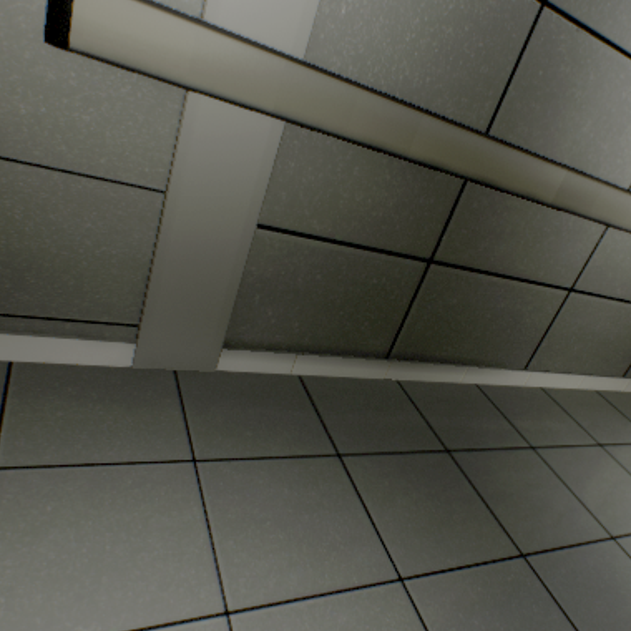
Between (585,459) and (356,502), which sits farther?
(585,459)

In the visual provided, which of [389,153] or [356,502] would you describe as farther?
[389,153]

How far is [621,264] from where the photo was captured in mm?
2611

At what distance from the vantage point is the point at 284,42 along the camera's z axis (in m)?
1.58

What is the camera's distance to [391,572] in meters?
1.50

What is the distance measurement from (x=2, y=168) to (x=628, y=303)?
290 centimetres

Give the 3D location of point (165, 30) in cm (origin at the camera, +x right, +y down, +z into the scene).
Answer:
(-38, -74, 146)

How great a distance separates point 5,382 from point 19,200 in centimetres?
55

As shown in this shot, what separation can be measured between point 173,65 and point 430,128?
0.84 m

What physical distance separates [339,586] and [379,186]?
1.33 metres

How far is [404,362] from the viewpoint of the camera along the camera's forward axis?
2.44 m

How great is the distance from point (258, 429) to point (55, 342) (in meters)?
0.71

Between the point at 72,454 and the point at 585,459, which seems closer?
the point at 72,454

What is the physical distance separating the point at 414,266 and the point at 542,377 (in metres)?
1.23

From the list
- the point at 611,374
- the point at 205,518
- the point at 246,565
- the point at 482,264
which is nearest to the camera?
the point at 246,565

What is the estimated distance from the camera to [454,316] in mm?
2411

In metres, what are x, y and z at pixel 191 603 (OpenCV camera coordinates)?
(-0.28, 0.67, 1.27)

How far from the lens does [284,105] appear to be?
1.64 metres

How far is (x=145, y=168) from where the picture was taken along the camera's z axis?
1.67 m

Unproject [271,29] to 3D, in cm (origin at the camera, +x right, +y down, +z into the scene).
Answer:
(-11, -81, 155)

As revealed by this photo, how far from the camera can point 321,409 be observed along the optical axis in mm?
2094

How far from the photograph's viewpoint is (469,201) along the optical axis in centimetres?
210

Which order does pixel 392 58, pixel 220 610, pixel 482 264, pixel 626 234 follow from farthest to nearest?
pixel 626 234, pixel 482 264, pixel 392 58, pixel 220 610
